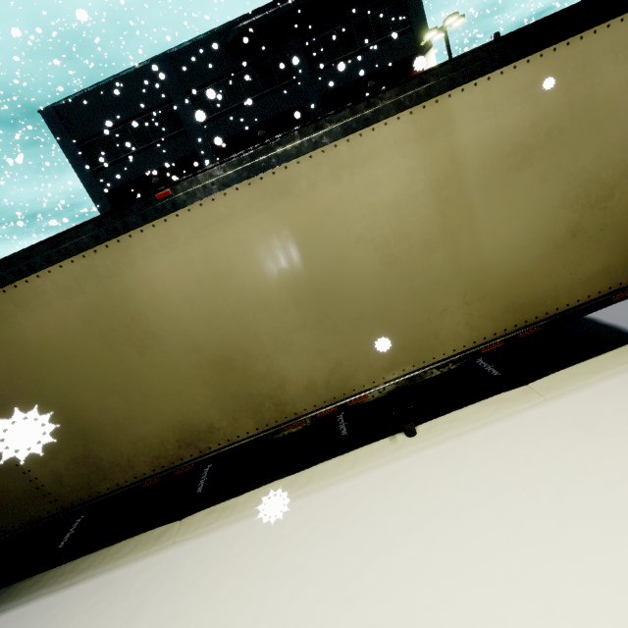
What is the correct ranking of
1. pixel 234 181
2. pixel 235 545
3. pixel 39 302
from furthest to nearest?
1. pixel 235 545
2. pixel 39 302
3. pixel 234 181

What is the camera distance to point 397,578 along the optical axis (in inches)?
107

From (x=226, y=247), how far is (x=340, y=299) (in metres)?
1.23

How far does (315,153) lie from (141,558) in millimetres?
5204

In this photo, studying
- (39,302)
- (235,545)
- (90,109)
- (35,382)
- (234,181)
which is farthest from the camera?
(90,109)

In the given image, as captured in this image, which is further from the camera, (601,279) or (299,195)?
(601,279)

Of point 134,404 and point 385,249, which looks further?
point 134,404

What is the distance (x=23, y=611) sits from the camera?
398 cm

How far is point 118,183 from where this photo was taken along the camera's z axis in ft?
70.8

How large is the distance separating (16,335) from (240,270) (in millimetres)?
2303

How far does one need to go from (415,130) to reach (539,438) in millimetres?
3392

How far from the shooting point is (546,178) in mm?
3029

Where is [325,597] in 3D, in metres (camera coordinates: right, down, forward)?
(0.10, 2.54, 2.82)

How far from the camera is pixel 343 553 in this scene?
3100 millimetres

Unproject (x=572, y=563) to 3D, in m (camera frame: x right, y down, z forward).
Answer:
(1.96, 1.90, 2.38)

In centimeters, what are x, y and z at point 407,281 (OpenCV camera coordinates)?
(96, -34, 323)

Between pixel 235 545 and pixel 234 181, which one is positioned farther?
pixel 235 545

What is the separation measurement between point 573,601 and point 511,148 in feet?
11.9

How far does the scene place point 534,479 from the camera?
303 centimetres

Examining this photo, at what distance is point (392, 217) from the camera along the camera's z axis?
9.93 feet

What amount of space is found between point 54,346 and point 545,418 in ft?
17.5

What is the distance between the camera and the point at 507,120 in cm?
285

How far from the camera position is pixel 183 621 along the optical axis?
10.2ft
